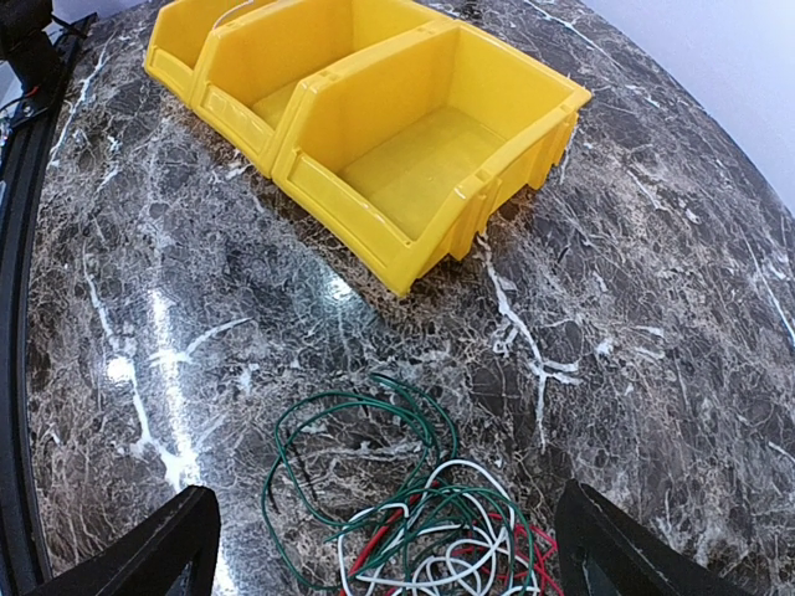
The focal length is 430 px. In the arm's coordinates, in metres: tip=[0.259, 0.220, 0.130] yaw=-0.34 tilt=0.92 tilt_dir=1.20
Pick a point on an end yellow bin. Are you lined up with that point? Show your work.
End yellow bin: at (186, 21)
Spot straight below the gripper: (380, 507)
Offset right in the image ≈ -0.189 m
Offset up in the image ≈ 0.391 m
Image right, in the arm's axes = (cos(yaw), sin(yaw)) = (cos(-0.34), sin(-0.34)) = (0.943, -0.333)
Image up, in the arm's axes = (-sin(yaw), cos(yaw)) = (0.333, 0.943)
Move = offset right * image right + offset up * image up = -0.189 * (0.943, -0.333) + 0.391 * (0.333, 0.943) = (-0.048, 0.432) m
Target = tip + move = (0.259, 0.220) + (-0.048, 0.432) = (0.211, 0.652) m
Length of the move = sqrt((-0.048)^2 + 0.432^2) = 0.435 m
Lined up (within 0.02 m)? 0.435 >= 0.02, so no
